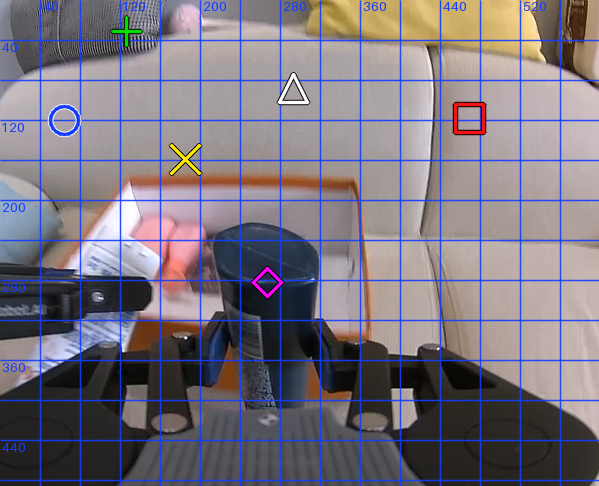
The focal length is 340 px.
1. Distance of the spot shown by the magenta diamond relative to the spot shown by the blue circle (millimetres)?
654 millimetres
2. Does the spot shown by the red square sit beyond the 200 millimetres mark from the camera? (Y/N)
Y
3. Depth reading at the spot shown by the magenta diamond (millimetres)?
91 millimetres
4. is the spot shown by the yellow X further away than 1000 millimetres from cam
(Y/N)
N
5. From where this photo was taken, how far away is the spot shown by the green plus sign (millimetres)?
447 millimetres
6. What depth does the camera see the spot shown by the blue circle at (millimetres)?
509 millimetres
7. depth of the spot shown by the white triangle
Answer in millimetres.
456 millimetres
